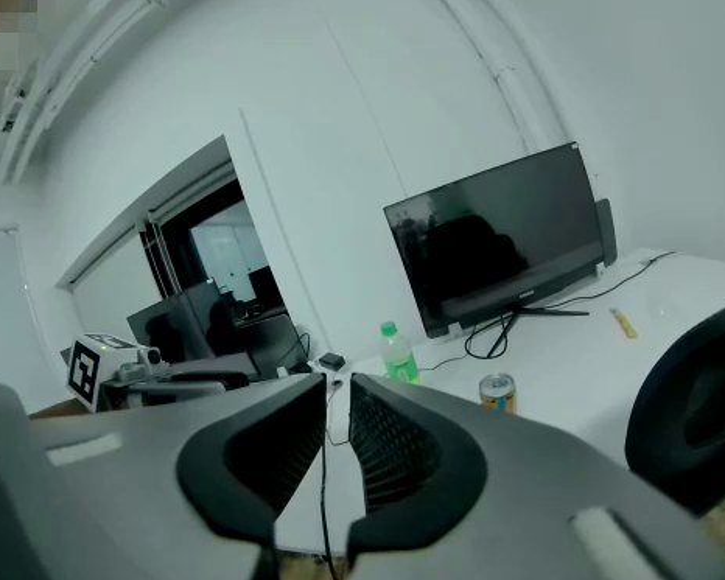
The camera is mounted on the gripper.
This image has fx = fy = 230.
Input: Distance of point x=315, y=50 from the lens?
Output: 653 mm
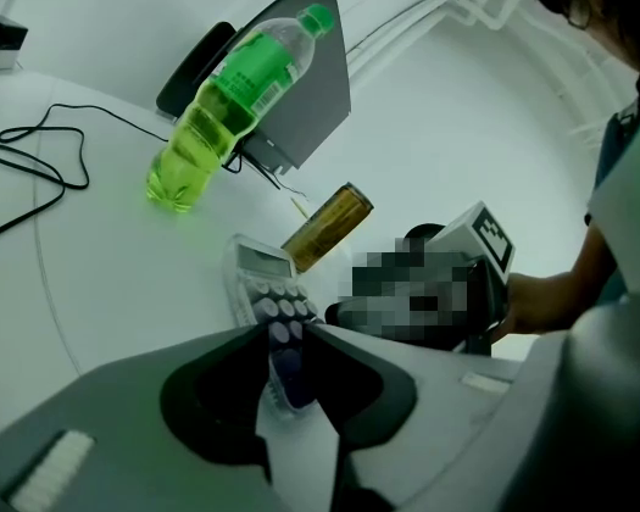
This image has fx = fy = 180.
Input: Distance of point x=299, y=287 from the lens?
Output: 177 mm
